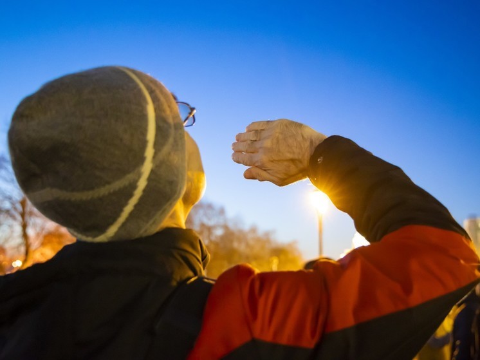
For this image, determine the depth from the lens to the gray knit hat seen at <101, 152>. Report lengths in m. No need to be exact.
0.88 m

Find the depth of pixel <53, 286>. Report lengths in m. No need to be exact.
0.91 m

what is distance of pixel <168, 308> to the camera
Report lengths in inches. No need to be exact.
35 in

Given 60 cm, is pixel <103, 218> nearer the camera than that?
no

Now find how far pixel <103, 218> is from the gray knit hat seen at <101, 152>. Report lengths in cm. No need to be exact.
9 cm

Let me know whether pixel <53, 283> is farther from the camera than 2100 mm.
no

